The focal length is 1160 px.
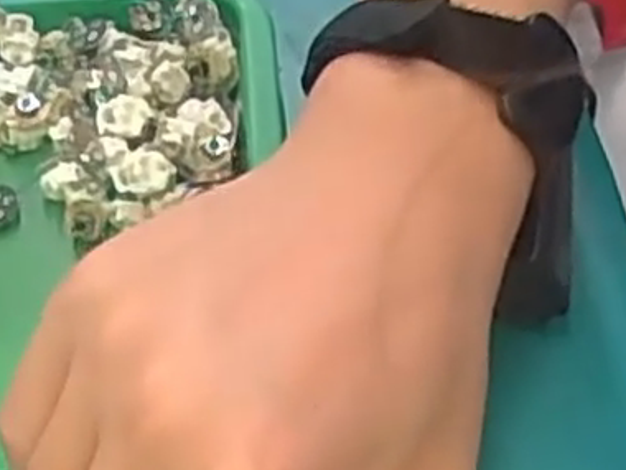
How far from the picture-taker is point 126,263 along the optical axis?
24.8 centimetres

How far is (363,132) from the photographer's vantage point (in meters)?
0.270

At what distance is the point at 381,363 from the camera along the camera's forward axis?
238 millimetres

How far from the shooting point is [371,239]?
0.252 m

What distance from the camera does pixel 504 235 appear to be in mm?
276

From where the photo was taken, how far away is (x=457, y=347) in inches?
10.11

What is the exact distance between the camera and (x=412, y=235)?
25.6 cm

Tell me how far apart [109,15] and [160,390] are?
0.630 ft

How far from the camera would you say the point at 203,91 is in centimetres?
37.1

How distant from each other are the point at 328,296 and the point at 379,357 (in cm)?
1.6

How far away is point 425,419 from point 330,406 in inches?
1.06

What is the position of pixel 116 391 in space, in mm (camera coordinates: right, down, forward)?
(-39, 31, 229)

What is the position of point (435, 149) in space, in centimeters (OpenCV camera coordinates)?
(2.8, -2.0, 27.0)

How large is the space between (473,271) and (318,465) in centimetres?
6.6

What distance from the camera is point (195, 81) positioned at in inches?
14.55

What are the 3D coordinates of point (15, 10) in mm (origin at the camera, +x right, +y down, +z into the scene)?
(-97, -73, 375)
